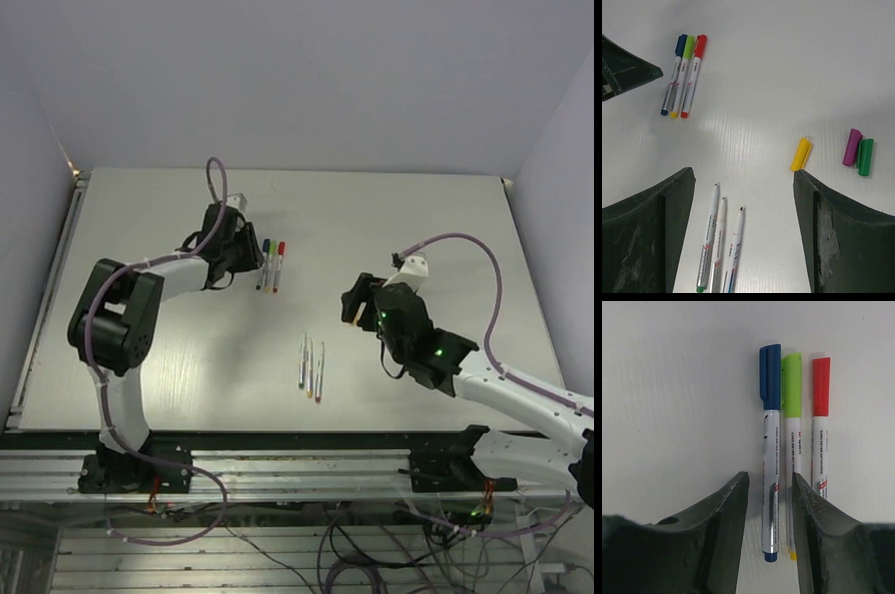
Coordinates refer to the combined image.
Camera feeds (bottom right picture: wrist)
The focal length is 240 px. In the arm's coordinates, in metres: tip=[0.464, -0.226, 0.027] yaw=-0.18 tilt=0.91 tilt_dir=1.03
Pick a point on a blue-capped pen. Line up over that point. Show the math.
Blue-capped pen: at (771, 441)
Spot straight below the gripper: (777, 477)
Error right in the image ≈ -0.004 m
Error up in the image ≈ 0.024 m
Image right, in the arm's axes = (cos(yaw), sin(yaw)) = (cos(-0.18), sin(-0.18)) = (0.984, -0.179)
Image up, in the arm's axes = (-sin(yaw), cos(yaw)) = (0.179, 0.984)
Move = error right × image right + error up × image up = -0.004 × (0.984, -0.179) + 0.024 × (0.179, 0.984) = (0.000, 0.024) m
Target = tip + move = (0.464, -0.226) + (0.000, 0.024) = (0.464, -0.202) m
Distance to move = √(0.000² + 0.024²) = 0.024 m
Lined up already (within 0.02 m)? 0.024 ≥ 0.02, so no
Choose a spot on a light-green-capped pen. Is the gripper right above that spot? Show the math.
Light-green-capped pen: at (792, 417)
Spot straight below the gripper: (777, 477)
Error right in the image ≈ 0.009 m
Error up in the image ≈ 0.039 m
Image right, in the arm's axes = (cos(yaw), sin(yaw)) = (cos(-0.18), sin(-0.18)) = (0.984, -0.179)
Image up, in the arm's axes = (-sin(yaw), cos(yaw)) = (0.179, 0.984)
Move = error right × image right + error up × image up = 0.009 × (0.984, -0.179) + 0.039 × (0.179, 0.984) = (0.016, 0.037) m
Target = tip + move = (0.464, -0.226) + (0.016, 0.037) = (0.480, -0.189) m
Distance to move = √(0.016² + 0.037²) = 0.040 m
Lined up (within 0.02 m)? 0.040 ≥ 0.02, so no
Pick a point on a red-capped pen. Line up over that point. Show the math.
Red-capped pen: at (821, 417)
Spot straight below the gripper: (777, 477)
Error right in the image ≈ 0.032 m
Error up in the image ≈ 0.040 m
Image right, in the arm's axes = (cos(yaw), sin(yaw)) = (cos(-0.18), sin(-0.18)) = (0.984, -0.179)
Image up, in the arm's axes = (-sin(yaw), cos(yaw)) = (0.179, 0.984)
Move = error right × image right + error up × image up = 0.032 × (0.984, -0.179) + 0.040 × (0.179, 0.984) = (0.039, 0.034) m
Target = tip + move = (0.464, -0.226) + (0.039, 0.034) = (0.503, -0.192) m
Distance to move = √(0.039² + 0.034²) = 0.052 m
Lined up already (within 0.02 m)? 0.052 ≥ 0.02, so no
